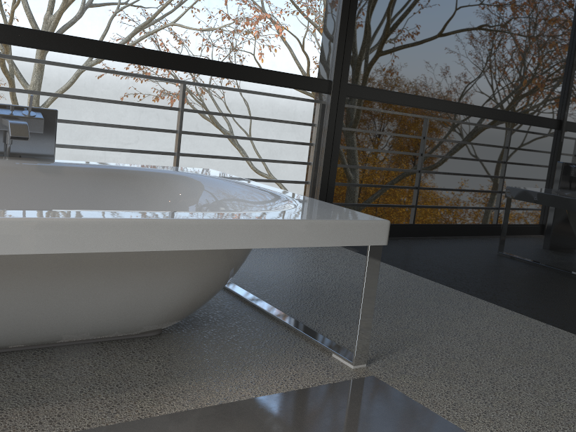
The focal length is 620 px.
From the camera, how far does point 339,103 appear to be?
13.6 ft

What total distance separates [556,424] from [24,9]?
1609cm

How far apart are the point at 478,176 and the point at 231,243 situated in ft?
6.15

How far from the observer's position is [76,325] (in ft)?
6.22

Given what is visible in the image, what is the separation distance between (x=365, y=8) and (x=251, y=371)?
274cm

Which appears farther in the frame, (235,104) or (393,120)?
(235,104)

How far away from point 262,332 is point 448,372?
0.68m

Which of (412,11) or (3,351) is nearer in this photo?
(3,351)

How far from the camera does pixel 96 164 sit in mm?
2701

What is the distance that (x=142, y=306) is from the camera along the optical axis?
1.95m

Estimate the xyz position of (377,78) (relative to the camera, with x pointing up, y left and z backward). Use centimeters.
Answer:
(85, -56, -383)

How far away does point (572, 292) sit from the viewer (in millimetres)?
2737

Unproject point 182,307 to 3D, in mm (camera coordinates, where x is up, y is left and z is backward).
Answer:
(-299, 346, -2061)

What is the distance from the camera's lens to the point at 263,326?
94.4 inches

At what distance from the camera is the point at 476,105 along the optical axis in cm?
319

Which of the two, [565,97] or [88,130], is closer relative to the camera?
[565,97]

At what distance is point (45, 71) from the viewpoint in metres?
4.70

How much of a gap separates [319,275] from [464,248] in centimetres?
78

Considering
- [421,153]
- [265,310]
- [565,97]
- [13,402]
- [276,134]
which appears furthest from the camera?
[276,134]

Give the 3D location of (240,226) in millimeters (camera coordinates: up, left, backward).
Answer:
(-28, 131, -1726)

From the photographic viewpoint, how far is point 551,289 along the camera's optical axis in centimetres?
283

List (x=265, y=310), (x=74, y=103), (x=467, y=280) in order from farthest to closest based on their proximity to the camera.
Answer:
1. (x=74, y=103)
2. (x=467, y=280)
3. (x=265, y=310)

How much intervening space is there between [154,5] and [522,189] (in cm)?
353
